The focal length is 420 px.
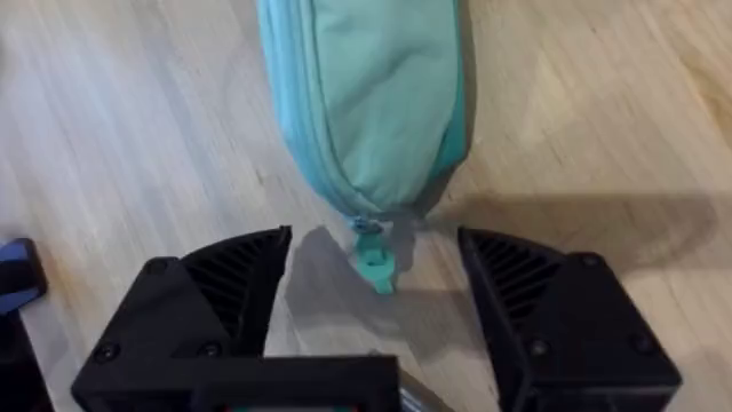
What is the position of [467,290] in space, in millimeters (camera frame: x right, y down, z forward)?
(49, 45, 211)

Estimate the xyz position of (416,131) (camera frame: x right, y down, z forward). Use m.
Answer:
(0.018, -0.027, 0.160)

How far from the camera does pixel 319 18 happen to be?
129 mm

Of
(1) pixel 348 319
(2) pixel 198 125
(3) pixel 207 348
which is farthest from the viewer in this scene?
(2) pixel 198 125

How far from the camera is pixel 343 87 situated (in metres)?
0.14

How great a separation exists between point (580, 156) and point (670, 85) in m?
0.05

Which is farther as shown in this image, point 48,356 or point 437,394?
point 48,356

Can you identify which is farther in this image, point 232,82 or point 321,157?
point 232,82

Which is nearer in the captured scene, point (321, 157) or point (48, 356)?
point (321, 157)

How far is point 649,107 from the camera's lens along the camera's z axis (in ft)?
0.60

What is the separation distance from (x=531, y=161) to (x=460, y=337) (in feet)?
0.31

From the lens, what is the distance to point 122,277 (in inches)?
11.13

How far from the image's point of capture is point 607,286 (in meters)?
0.13

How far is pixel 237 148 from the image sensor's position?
250 mm

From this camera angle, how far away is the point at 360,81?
0.451 feet

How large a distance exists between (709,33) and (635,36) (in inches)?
1.08

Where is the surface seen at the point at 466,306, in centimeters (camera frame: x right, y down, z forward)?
(4.8, 5.4, 21.2)

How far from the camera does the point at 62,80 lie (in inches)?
11.52

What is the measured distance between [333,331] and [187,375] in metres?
0.14

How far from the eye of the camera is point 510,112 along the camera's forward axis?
0.662 feet

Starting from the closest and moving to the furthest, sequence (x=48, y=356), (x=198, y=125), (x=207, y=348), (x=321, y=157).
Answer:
(x=207, y=348) < (x=321, y=157) < (x=198, y=125) < (x=48, y=356)

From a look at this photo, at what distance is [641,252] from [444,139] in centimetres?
10.2
